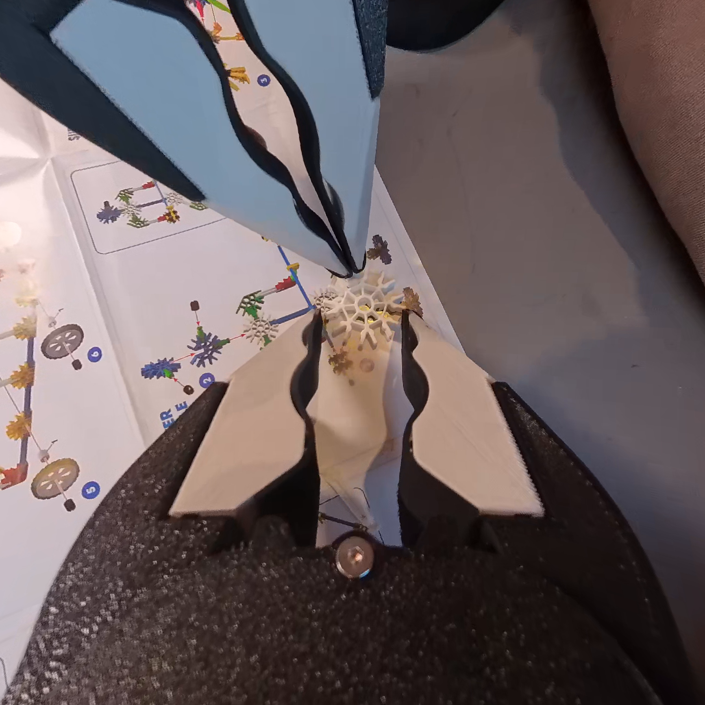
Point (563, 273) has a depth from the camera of 6.3 inches.
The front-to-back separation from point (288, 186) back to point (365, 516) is 1.3 inches.
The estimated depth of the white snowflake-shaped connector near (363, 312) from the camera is 6.0 inches.
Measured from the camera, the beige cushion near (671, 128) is 5.5 inches away.
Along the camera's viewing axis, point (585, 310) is 6.2 inches out.
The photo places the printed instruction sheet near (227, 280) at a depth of 6.2 inches.
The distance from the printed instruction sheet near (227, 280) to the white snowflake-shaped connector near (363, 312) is 2.6 inches.
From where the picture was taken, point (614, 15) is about 5.9 inches away.
